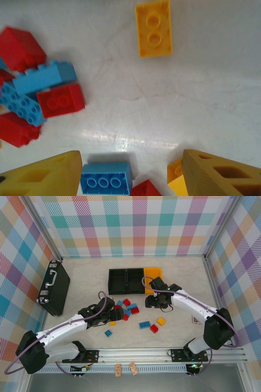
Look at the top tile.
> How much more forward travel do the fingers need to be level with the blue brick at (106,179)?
62 mm.
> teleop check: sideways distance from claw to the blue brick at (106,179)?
Left 29 mm.
